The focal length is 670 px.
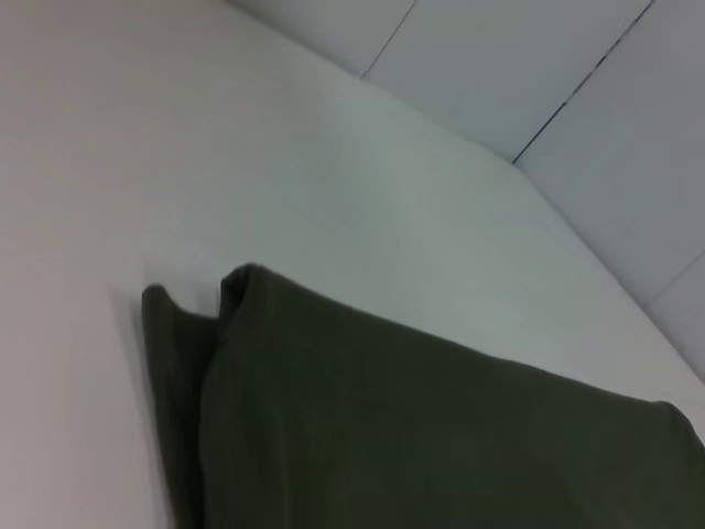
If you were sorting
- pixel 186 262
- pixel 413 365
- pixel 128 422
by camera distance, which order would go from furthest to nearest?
pixel 413 365, pixel 186 262, pixel 128 422

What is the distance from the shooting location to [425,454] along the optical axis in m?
0.40

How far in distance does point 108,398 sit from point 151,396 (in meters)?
0.02

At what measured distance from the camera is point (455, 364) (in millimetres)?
507

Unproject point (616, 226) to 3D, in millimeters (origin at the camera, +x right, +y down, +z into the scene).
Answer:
(441, -69, 1100)

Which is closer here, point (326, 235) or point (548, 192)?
point (326, 235)

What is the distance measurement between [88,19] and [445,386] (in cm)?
43.6

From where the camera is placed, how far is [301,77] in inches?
33.76

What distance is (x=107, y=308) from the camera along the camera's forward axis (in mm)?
338

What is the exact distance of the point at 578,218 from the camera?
1.16 m

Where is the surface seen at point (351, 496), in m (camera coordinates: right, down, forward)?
(0.003, 0.114, 0.337)

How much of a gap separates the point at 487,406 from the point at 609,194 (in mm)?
749

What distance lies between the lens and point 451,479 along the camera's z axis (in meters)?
0.40

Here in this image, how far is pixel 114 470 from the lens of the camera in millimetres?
275

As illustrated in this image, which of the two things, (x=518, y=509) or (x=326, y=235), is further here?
(x=326, y=235)

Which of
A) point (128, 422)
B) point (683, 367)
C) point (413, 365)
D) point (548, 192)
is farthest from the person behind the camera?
point (548, 192)

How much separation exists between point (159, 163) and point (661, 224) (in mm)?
839

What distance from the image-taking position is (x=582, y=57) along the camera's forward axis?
1.16m

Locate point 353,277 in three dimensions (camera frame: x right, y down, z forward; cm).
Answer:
(0.6, 0.7, 52.3)

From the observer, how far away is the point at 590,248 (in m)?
1.12

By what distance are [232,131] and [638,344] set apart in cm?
59.3

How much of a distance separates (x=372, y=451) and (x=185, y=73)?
1.375 feet

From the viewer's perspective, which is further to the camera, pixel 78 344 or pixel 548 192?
pixel 548 192
